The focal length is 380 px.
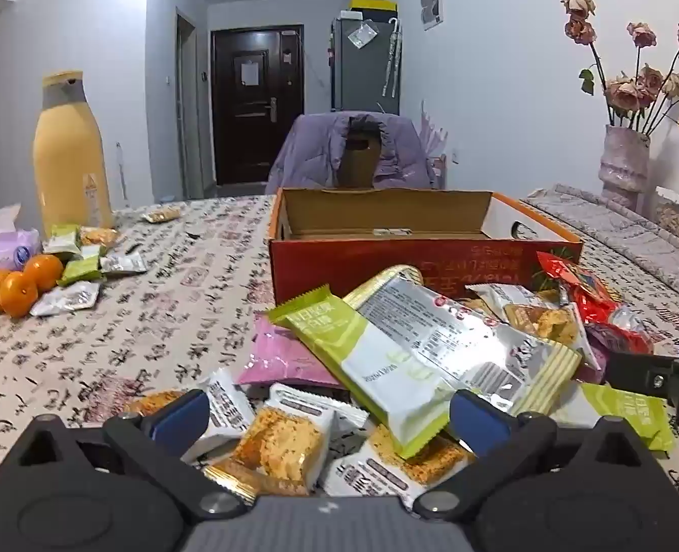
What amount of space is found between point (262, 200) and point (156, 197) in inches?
92.17

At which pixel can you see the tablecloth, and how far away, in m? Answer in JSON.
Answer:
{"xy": [157, 327], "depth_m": 0.316}

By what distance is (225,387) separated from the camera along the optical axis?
230 mm

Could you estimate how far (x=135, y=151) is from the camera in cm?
242.6

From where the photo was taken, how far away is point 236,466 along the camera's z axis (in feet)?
0.55

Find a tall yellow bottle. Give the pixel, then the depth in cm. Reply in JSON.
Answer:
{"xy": [71, 155], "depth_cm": 49.0}

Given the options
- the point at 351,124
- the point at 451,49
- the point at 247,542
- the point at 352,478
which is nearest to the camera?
the point at 247,542

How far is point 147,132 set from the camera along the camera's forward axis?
239.8cm

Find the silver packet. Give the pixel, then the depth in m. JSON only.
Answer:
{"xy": [460, 332], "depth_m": 0.234}

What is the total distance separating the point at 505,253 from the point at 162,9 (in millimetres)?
3379

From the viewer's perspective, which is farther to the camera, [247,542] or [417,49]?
[417,49]

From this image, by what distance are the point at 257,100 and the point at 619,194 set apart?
450.3 centimetres

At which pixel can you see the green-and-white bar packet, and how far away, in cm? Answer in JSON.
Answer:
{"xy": [374, 363], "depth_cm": 22.1}

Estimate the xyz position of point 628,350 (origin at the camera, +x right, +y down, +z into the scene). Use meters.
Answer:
(0.201, 0.047, 0.202)

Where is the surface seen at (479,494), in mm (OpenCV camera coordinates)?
(25, 39, 56)

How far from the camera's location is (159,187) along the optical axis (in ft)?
8.98

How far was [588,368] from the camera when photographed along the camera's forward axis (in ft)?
0.74

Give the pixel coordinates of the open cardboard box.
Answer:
(415, 236)

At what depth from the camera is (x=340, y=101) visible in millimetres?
2965

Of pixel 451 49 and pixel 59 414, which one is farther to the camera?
pixel 451 49

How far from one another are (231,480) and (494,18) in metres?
1.92

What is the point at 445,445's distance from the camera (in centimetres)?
18.6
